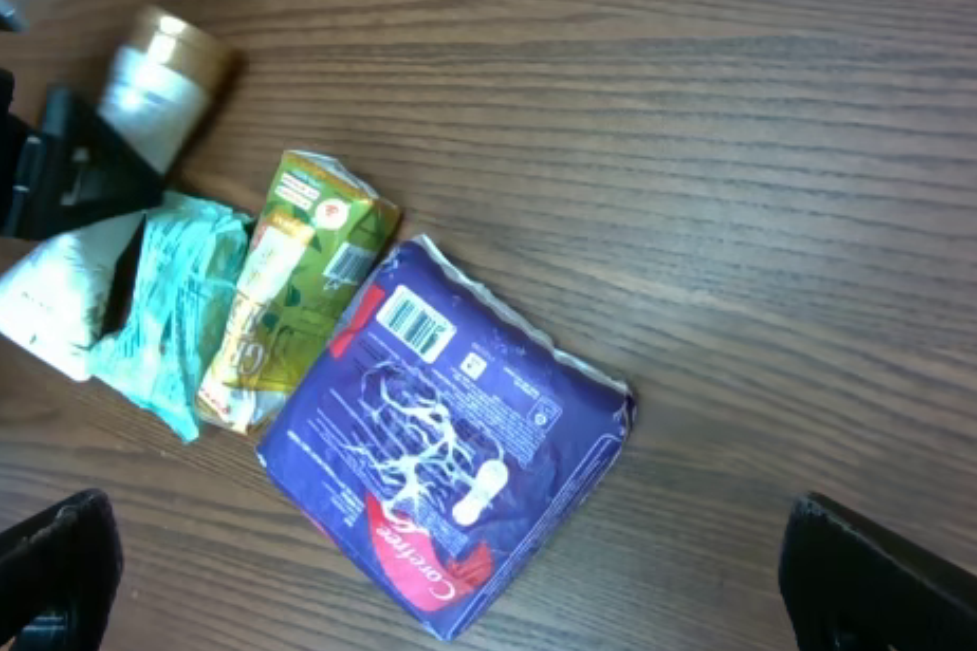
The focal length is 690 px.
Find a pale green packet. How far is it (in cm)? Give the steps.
Position in the image: (149, 358)
Edges: (141, 407), (196, 198)
Size in the image = sqrt((196 - 141)**2 + (407 - 198)**2) = 216 px
True size ~ 11.5 cm
Depth = focal length * true size / size in the image = 690 * 11.5 / 216 = 36.7 cm
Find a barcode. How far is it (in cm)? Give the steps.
Position in the image: (407, 315)
Edges: (387, 301), (443, 346)
Size in the image = sqrt((443 - 387)**2 + (346 - 301)**2) = 72 px
True size ~ 3.1 cm
Depth = focal length * true size / size in the image = 690 * 3.1 / 72 = 29.7 cm
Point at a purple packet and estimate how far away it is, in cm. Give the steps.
Position in the image: (440, 447)
Edges: (351, 556), (525, 324)
Size in the image = sqrt((525 - 351)**2 + (556 - 324)**2) = 290 px
True size ~ 12.4 cm
Depth = focal length * true size / size in the image = 690 * 12.4 / 290 = 29.5 cm
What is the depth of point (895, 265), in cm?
28.5
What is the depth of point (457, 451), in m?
0.28
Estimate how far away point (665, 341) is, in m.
0.31
